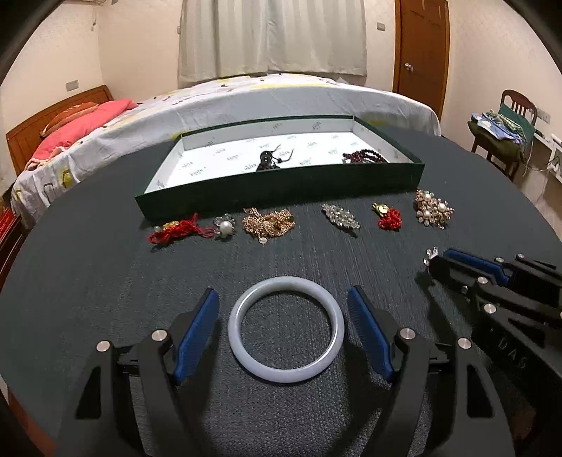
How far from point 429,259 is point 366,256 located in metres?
0.052

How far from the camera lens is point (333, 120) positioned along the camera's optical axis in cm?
35.6

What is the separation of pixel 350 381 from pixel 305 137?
0.356 meters

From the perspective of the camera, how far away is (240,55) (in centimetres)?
129.2

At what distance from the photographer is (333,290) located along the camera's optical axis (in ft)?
0.465

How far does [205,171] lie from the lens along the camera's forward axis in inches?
10.82

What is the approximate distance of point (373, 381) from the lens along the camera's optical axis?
95mm

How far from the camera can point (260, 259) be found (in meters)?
0.164

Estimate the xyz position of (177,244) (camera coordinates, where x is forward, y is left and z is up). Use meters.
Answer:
(0.179, 0.096, -0.008)

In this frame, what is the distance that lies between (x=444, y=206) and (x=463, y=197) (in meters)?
0.110

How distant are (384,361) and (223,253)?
14.2cm

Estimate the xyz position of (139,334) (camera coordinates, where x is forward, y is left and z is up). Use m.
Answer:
(0.116, 0.103, -0.070)

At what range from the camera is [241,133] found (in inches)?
13.70

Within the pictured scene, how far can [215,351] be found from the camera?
113mm

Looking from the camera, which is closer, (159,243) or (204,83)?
(159,243)

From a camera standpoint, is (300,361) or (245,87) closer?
(300,361)

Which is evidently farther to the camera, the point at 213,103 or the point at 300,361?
the point at 213,103

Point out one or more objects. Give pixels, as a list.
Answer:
- maroon bead bracelet (364, 156)
- pale bangle (286, 333)
